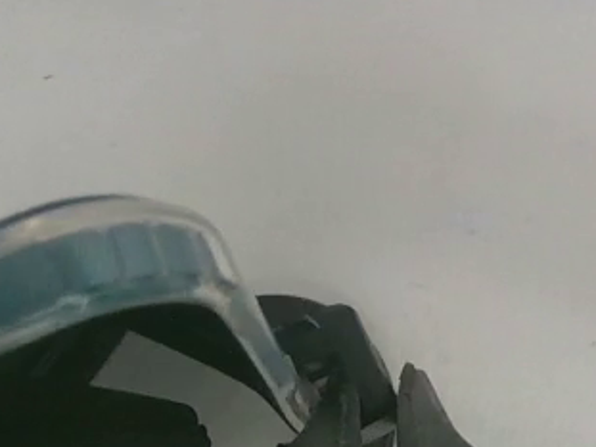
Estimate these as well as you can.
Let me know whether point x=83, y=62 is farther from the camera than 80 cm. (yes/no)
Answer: No
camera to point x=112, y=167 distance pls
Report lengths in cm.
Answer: 39.5 cm
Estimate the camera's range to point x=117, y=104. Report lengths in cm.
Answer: 40.9 cm
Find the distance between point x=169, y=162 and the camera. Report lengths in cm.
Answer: 39.2 cm
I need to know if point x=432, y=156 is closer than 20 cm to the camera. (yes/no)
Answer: No
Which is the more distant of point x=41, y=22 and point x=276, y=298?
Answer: Point x=41, y=22
